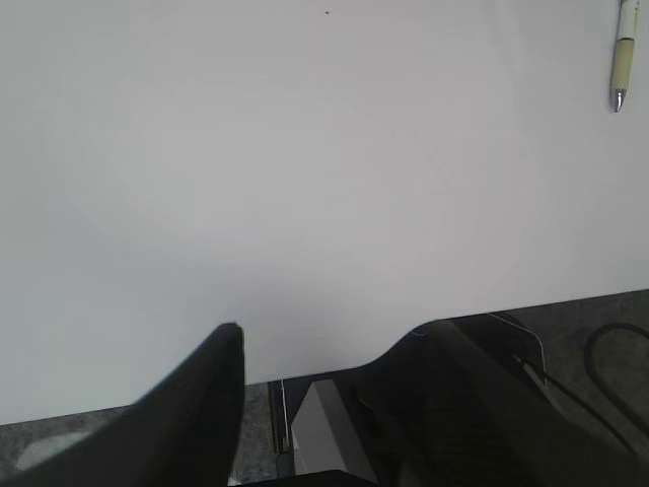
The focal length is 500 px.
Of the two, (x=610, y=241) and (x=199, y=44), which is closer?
(x=199, y=44)

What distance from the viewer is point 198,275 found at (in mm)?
337

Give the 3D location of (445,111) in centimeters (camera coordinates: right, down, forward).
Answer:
(8.7, -8.4, 36.1)

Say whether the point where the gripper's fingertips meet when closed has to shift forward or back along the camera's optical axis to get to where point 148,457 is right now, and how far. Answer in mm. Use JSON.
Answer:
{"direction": "back", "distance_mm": 53}

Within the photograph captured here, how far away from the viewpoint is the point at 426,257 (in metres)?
0.359

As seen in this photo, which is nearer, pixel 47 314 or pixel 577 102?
pixel 47 314

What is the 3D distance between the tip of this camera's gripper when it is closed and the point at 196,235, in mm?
236

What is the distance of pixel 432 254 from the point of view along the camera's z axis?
36.0 centimetres

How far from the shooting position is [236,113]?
342 millimetres

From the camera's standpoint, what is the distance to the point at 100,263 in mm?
329

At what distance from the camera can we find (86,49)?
1.082 ft

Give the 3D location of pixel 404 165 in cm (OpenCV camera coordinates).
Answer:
(5.7, -4.4, 35.7)

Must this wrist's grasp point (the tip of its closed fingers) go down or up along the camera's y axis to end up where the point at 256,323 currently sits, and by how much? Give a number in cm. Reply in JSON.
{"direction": "down", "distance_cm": 3.4}

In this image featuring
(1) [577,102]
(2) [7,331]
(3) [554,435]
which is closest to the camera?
(3) [554,435]

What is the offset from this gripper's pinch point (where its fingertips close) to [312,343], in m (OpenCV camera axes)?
(-0.011, 0.049, 0.227)

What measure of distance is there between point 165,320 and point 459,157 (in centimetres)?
23.5

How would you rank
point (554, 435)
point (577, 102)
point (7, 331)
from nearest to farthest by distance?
point (554, 435), point (7, 331), point (577, 102)

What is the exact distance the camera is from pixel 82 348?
0.328 m

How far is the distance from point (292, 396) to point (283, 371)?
30.63 inches

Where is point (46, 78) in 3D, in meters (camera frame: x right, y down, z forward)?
(-0.181, -0.096, 0.326)

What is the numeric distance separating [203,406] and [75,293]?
0.280m

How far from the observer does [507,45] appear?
367 millimetres

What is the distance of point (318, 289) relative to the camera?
0.348 meters

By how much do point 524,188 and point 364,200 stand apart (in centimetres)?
12.0

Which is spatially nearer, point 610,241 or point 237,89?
point 237,89

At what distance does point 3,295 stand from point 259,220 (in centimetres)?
16.9

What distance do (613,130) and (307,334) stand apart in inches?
10.72
